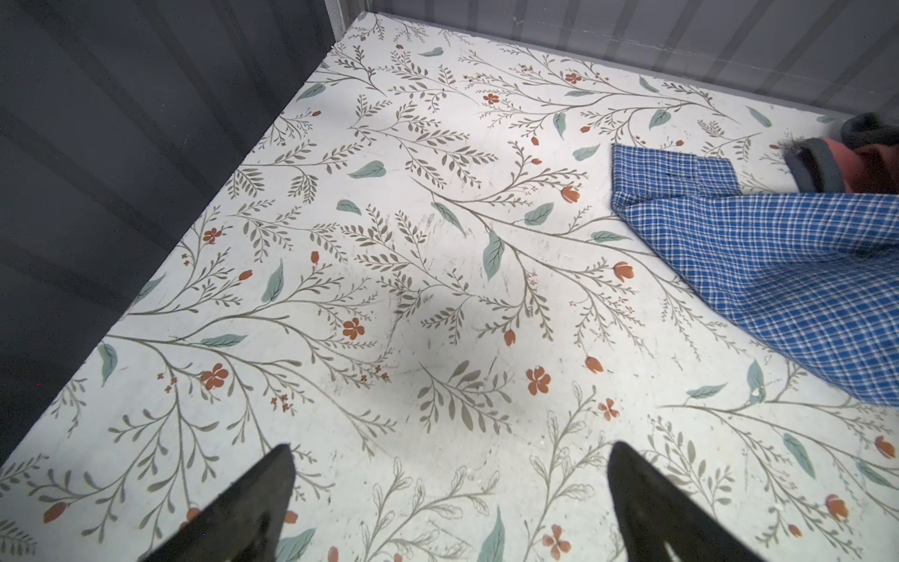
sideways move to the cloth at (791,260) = Right 25.3 centimeters.
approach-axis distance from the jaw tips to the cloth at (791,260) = 14.7 centimeters.
